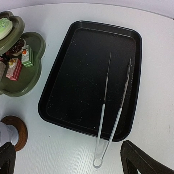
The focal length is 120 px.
With respect to the fingers, the black tray at column 74, row 76 is located on the right.
Measured along the approach axis, the fingertips are short of the black tray at column 74, row 76 by 268 mm.
